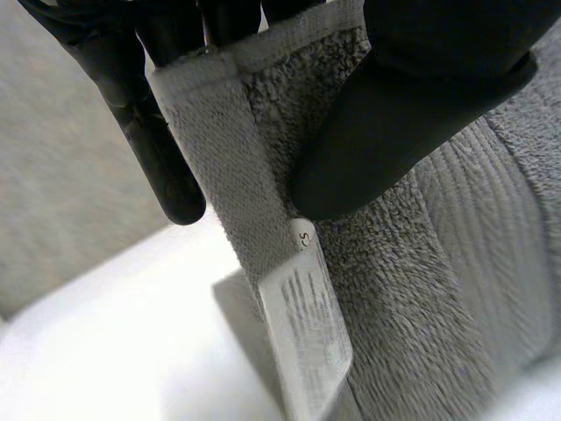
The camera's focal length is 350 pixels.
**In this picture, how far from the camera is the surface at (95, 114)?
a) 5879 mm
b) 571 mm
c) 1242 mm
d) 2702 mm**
b)

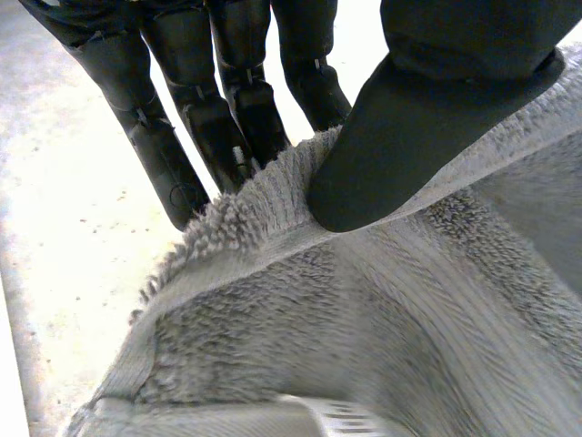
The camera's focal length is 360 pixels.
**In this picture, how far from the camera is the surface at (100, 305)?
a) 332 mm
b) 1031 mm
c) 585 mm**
c)

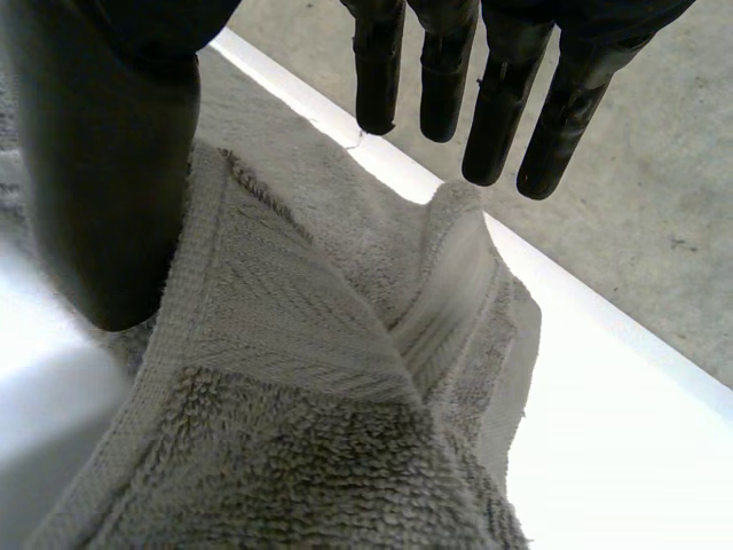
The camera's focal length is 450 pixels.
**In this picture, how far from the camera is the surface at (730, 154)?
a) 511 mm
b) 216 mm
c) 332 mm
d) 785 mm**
a)

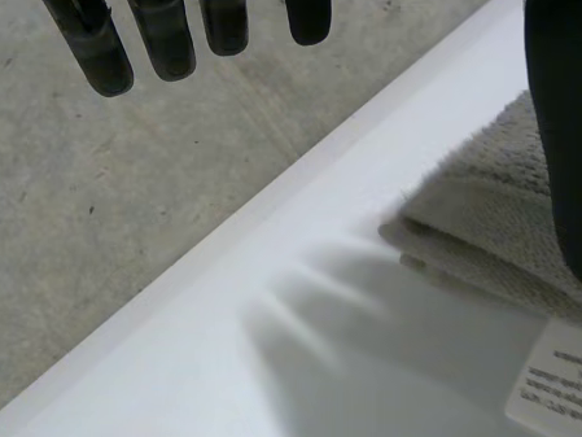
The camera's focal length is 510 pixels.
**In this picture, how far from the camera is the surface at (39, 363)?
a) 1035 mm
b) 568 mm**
b)

